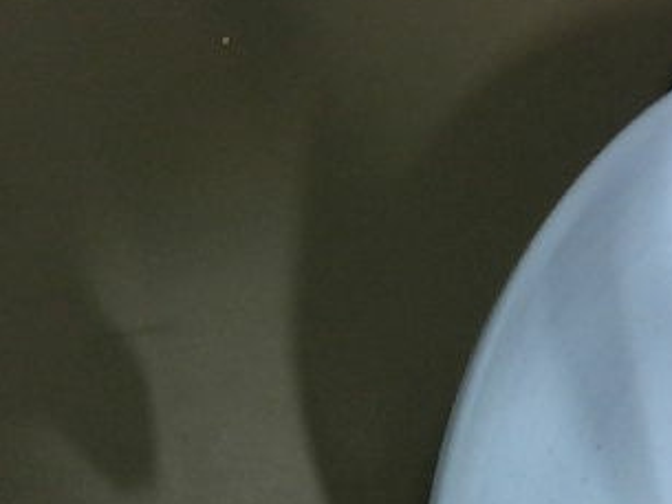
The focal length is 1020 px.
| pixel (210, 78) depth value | 0.189 m. |
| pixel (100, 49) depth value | 0.182 m. |
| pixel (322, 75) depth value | 0.195 m. |
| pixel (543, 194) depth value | 0.212 m. |
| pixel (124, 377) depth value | 0.192 m. |
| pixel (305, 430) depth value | 0.204 m. |
